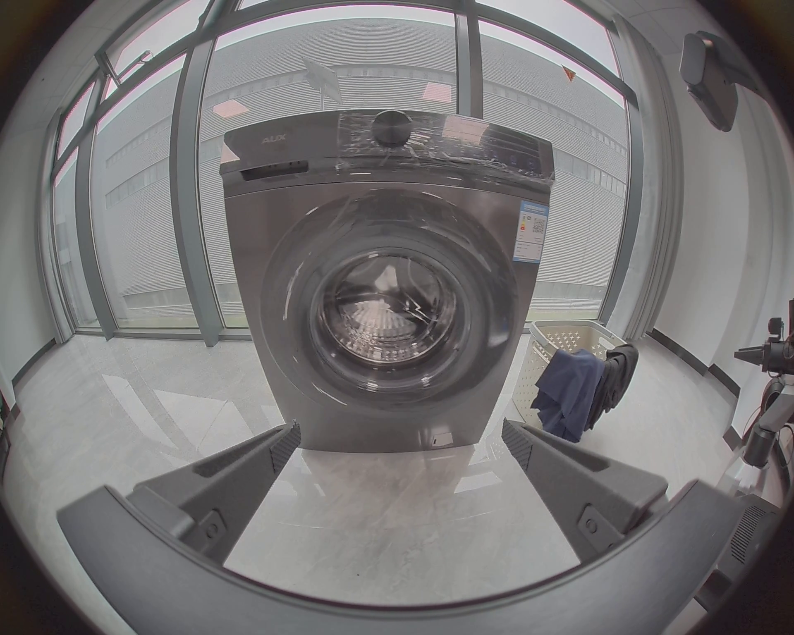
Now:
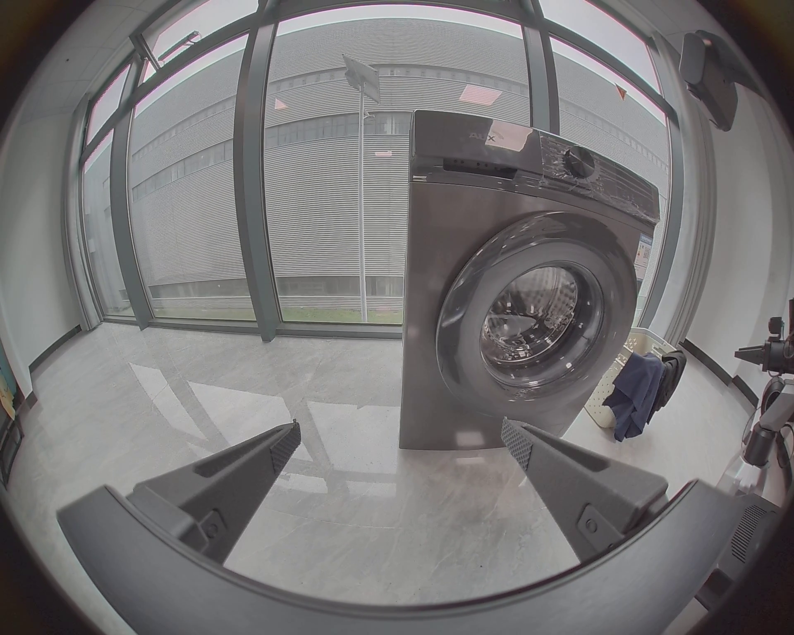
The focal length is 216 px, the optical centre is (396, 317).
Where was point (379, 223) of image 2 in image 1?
hidden
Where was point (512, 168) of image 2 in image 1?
[304, 161]
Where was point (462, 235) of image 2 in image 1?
[270, 238]
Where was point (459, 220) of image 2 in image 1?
[264, 224]
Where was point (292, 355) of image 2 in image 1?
[229, 359]
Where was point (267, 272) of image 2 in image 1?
[206, 279]
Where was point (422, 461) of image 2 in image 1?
[319, 462]
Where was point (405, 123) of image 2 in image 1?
hidden
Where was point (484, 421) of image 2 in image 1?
[368, 423]
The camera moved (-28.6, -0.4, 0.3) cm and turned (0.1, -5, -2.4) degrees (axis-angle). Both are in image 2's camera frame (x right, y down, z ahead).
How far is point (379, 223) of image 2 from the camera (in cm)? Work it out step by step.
Same point in image 1: hidden, so can't triangulate
Depth by eye ≈ 102.6 cm
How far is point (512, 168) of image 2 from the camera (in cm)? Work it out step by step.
Same point in image 1: (304, 161)
Lens distortion: too large to triangulate
Depth by eye ≈ 27.2 cm
